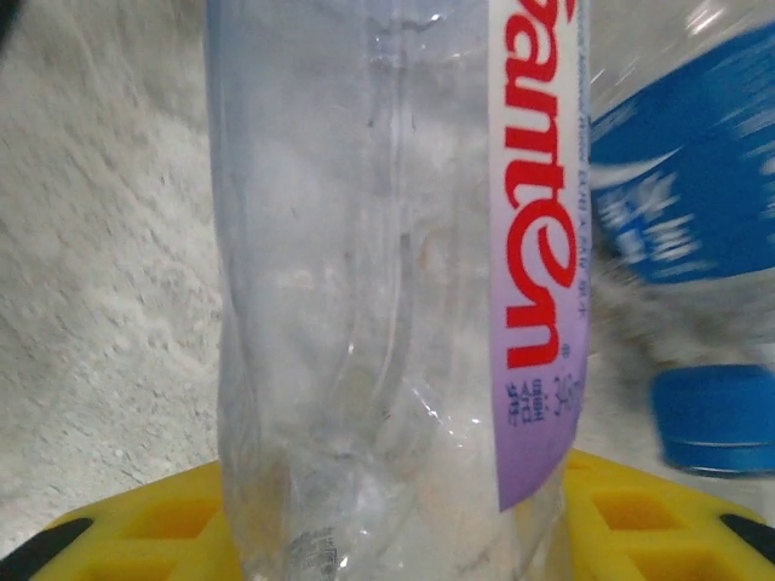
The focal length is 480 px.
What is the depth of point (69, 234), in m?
0.13
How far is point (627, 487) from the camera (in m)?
0.07
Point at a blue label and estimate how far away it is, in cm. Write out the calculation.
Pixel: (684, 151)
Opposite edges: (682, 67), (682, 281)
Span in the image = 281 − 67 = 214 px
Real span ≈ 4.8 cm
Distance from the camera = focal length × real span / span in the image = 480 × 4.8 / 214 = 10.8 cm
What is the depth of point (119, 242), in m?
0.13
